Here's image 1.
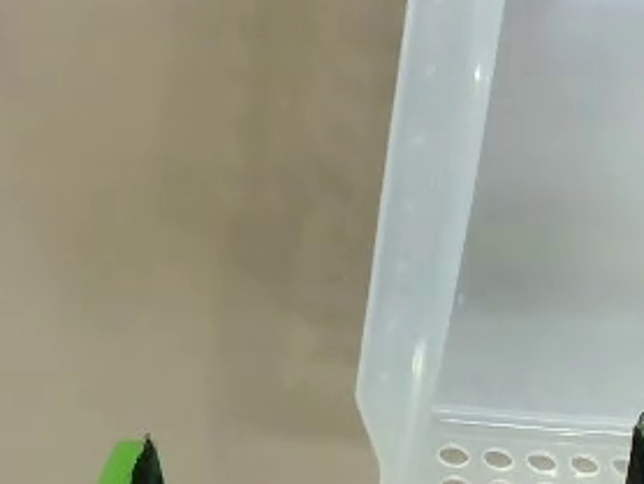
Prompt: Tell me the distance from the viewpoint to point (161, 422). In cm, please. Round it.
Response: 23cm

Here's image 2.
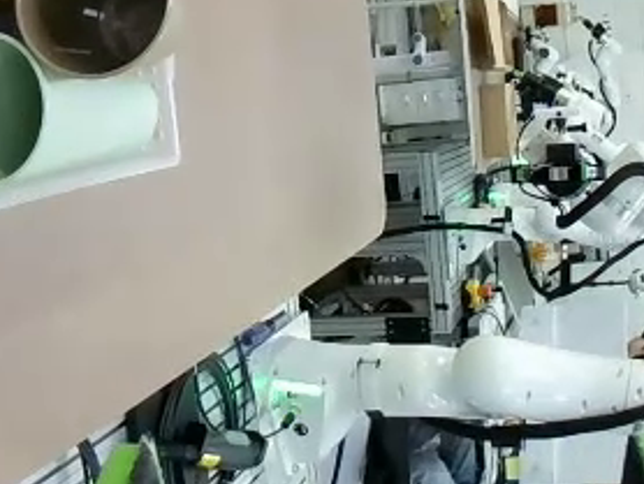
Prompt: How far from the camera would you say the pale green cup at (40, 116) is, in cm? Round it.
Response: 48cm

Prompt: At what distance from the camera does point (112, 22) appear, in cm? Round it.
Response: 46cm

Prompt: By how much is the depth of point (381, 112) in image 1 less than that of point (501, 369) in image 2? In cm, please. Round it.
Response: 92cm

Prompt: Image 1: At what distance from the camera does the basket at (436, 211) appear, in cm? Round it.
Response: 12cm

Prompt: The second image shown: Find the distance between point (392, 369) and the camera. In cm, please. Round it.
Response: 120cm

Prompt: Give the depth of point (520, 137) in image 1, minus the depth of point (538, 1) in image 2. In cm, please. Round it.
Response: -440cm

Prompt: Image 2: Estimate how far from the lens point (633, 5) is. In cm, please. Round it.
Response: 443cm

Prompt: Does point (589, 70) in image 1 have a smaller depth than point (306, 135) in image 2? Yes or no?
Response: yes

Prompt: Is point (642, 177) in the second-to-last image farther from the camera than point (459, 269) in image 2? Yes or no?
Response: no

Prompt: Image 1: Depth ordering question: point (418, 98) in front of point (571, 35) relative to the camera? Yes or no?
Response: yes

